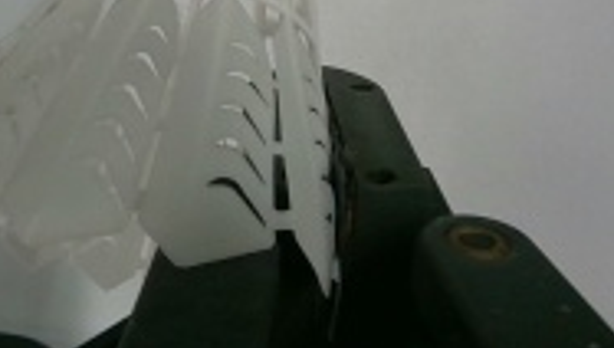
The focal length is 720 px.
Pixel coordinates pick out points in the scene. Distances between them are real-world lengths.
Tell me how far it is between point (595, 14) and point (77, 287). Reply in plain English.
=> 0.219 meters or so.
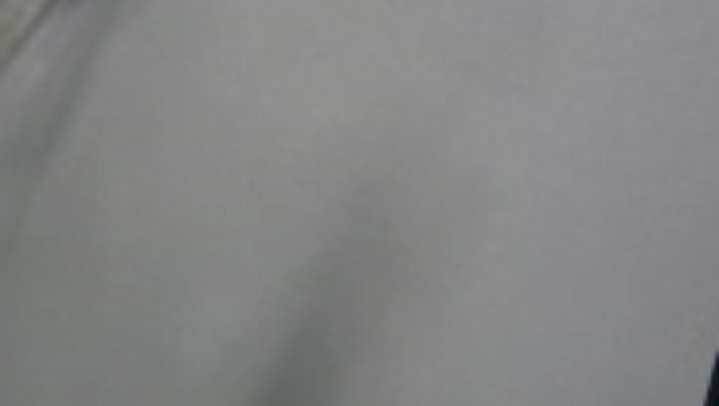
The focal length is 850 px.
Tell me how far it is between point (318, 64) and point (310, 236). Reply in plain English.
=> 0.042 meters or so.
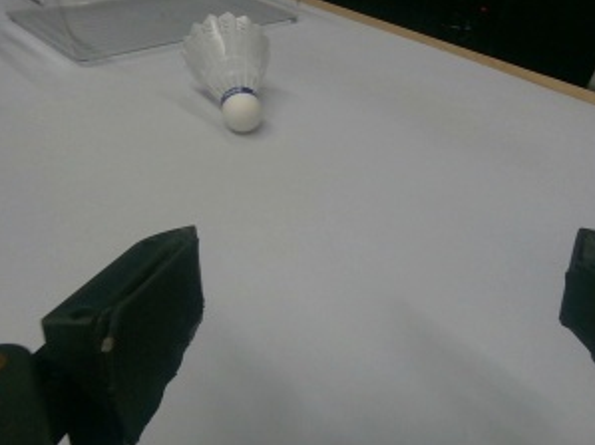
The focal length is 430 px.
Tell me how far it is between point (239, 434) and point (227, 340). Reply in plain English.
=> 0.038 meters or so.
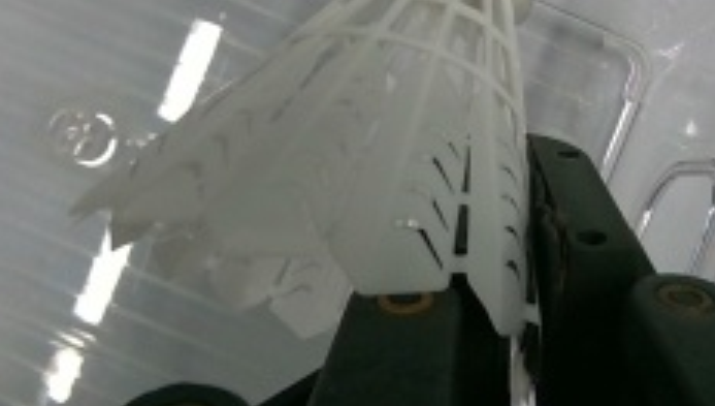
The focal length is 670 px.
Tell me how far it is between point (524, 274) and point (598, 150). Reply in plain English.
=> 0.094 meters or so.
